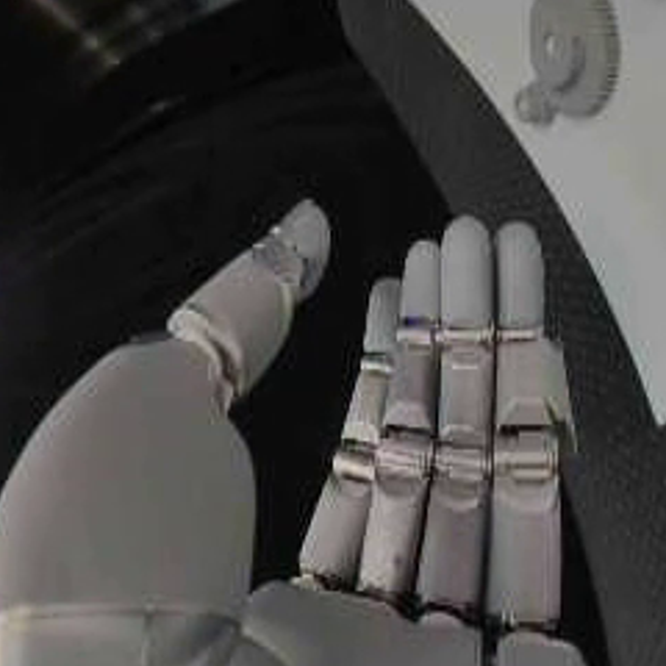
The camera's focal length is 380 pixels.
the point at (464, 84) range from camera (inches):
11
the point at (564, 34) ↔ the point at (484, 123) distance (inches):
5
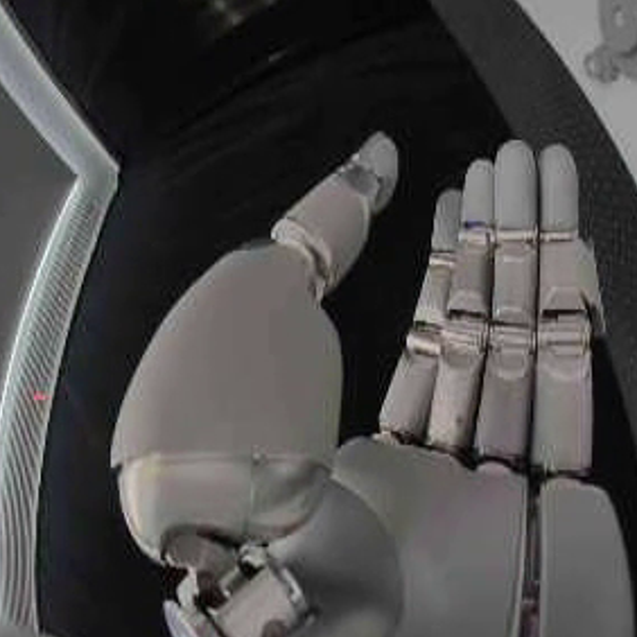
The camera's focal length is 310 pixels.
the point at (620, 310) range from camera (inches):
7
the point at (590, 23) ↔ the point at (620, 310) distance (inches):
8
